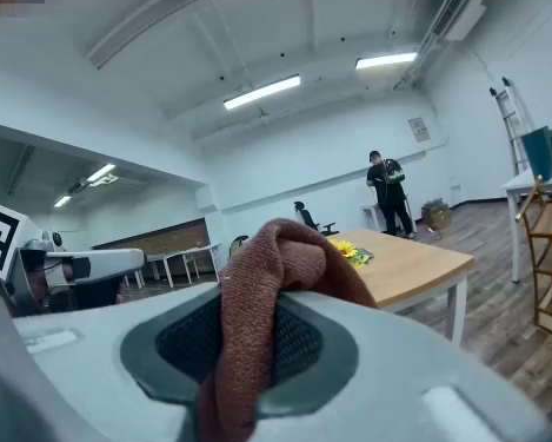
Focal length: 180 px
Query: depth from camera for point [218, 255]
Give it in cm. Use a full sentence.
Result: From the viewpoint of this photo, point [218, 255] is 397.8 cm away.
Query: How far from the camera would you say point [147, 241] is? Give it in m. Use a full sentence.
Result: The range from the camera to point [147, 241] is 4.242 m.
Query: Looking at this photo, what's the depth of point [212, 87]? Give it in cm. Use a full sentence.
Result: Seen from the camera, point [212, 87] lies at a depth of 238.8 cm.
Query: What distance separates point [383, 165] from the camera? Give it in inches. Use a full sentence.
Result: From where the picture was taken, point [383, 165] is about 107.9 in away.
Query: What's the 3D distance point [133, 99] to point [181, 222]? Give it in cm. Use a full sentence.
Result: The vector from point [133, 99] to point [181, 222] has a length of 302.6 cm.
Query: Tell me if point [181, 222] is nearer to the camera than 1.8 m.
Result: No
